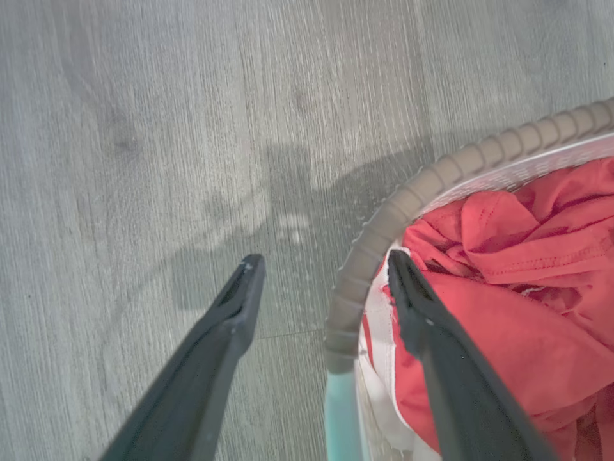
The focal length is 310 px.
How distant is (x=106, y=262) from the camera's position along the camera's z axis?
0.849 feet

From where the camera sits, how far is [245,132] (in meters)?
0.255

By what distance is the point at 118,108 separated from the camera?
10.21 inches

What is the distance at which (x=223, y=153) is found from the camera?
0.256 m

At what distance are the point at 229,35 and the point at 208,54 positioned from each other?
23 mm

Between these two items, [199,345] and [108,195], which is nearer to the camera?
[199,345]

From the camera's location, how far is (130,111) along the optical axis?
259 mm

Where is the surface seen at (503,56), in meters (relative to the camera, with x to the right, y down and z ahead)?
(0.169, -0.151, 0.248)

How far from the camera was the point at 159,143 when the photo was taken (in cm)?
25.8

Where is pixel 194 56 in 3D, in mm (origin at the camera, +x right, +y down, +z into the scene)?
(-91, -141, 256)

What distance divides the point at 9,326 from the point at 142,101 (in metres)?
0.210

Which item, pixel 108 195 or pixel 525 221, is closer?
pixel 525 221

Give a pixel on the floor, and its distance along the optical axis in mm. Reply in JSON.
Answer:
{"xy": [87, 161], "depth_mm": 261}

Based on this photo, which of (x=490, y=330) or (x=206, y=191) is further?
(x=206, y=191)

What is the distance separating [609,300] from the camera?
17.7 cm

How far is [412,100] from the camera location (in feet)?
0.819

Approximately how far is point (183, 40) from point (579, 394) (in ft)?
1.229

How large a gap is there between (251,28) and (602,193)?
279mm
